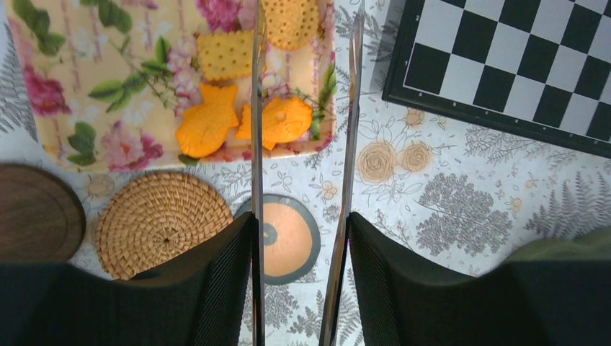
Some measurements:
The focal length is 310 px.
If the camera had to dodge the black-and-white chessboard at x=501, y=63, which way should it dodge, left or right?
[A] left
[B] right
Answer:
A
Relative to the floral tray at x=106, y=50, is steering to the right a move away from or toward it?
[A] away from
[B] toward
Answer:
A
